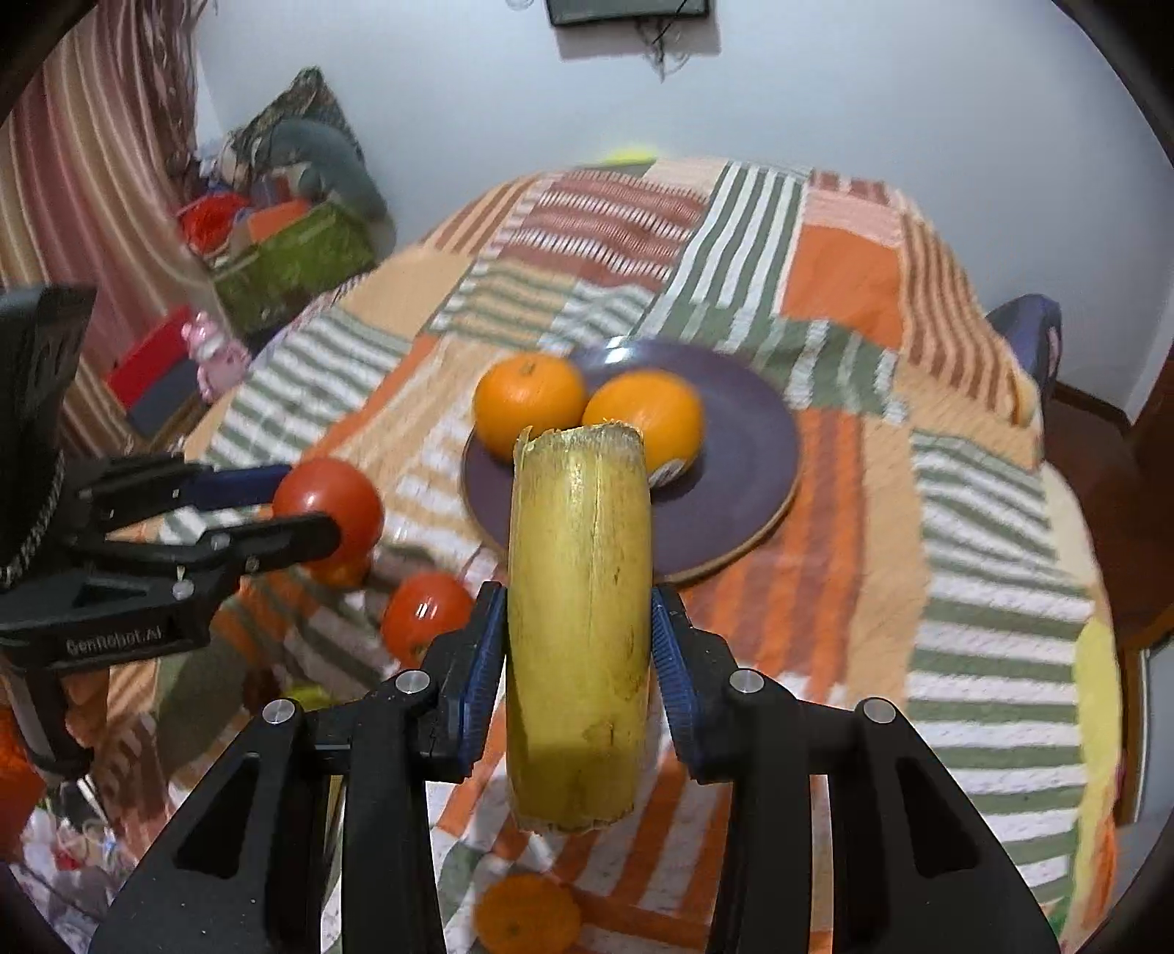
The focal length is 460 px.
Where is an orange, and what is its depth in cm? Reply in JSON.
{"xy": [536, 392], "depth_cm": 24.0}
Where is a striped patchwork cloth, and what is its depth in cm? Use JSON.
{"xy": [919, 577], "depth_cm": 16.0}
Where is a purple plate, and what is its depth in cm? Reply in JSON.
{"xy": [735, 492], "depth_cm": 21.7}
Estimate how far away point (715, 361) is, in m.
0.281
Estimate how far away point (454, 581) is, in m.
0.188
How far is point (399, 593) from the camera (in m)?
0.184
